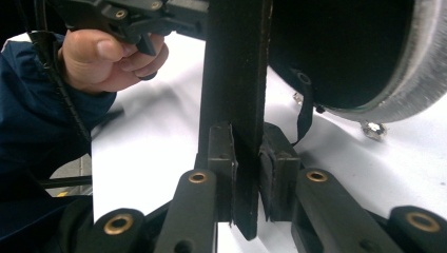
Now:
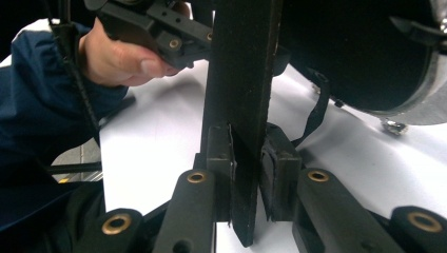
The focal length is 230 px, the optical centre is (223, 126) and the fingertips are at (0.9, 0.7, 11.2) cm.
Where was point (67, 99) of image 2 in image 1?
[52, 106]
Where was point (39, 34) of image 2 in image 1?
[22, 44]
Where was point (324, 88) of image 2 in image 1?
[307, 90]
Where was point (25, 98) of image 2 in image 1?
[11, 104]
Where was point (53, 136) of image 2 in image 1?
[43, 144]
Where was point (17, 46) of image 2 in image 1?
[5, 57]
